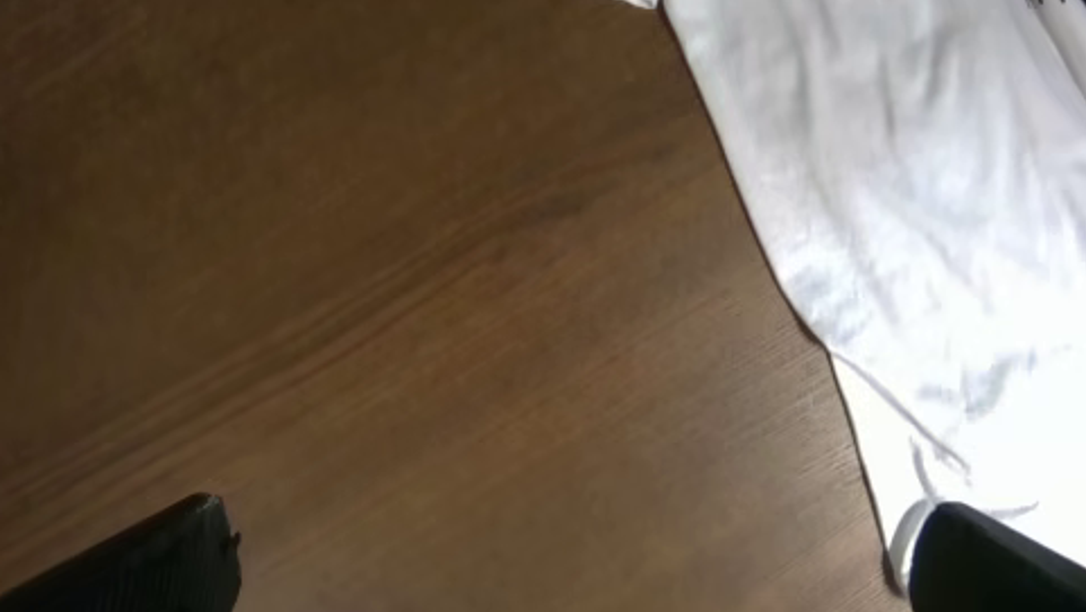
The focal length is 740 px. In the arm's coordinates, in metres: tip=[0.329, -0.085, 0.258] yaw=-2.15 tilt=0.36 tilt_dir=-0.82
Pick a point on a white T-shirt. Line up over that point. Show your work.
White T-shirt: at (1069, 371)
Where the gripper would land: (528, 298)
Offset right in the image ≈ 0.282 m
Offset up in the image ≈ -0.040 m
Image right, in the arm's axes = (cos(yaw), sin(yaw)) = (cos(-2.15), sin(-2.15)) = (-0.547, -0.837)
Image up, in the arm's axes = (-sin(yaw), cos(yaw)) = (0.837, -0.547)
Move = offset right · image right + offset up · image up = 0.282 · (-0.547, -0.837) + (-0.040) · (0.837, -0.547) = (-0.188, -0.214) m
Target = tip + move = (0.329, -0.085) + (-0.188, -0.214) = (0.141, -0.299) m
Distance to move = √((-0.188)² + (-0.214)²) = 0.285 m
Lined up already (within 0.02 m)? 0.285 ≥ 0.02, so no
